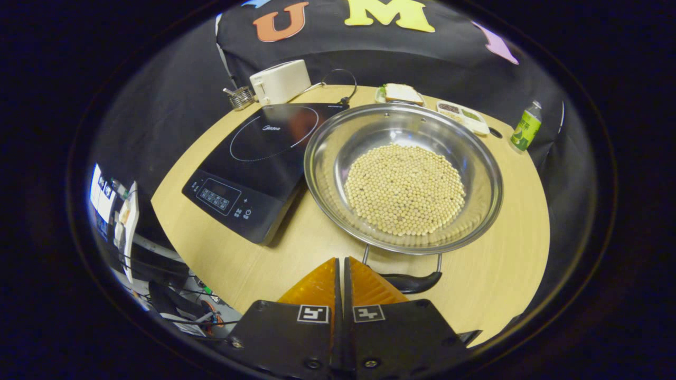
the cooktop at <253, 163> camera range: 0.244 m.
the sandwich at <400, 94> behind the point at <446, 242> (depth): 0.242 m.
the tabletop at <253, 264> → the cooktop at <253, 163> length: 0.176 m.
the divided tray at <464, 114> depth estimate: 0.351 m.
